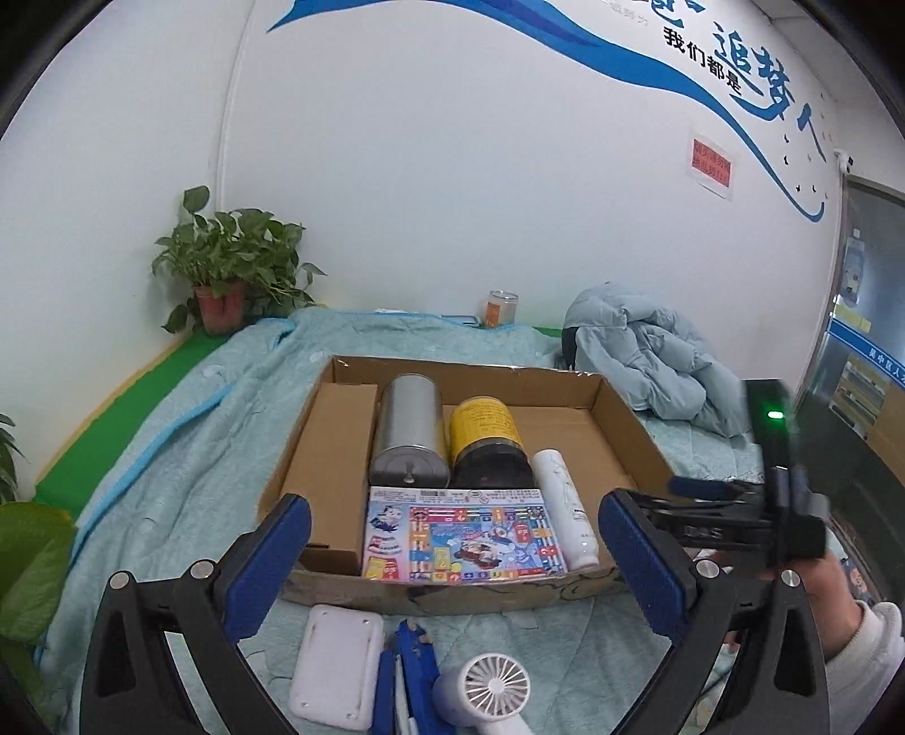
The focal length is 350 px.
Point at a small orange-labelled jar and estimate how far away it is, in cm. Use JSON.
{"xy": [502, 308], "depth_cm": 105.6}
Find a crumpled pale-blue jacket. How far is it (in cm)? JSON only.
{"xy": [651, 357], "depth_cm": 68.4}
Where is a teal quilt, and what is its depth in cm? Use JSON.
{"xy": [170, 453], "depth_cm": 40.5}
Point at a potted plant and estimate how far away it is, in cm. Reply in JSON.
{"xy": [224, 266], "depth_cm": 69.4}
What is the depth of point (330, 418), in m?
0.447
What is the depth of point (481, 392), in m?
0.633
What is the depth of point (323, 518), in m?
0.307
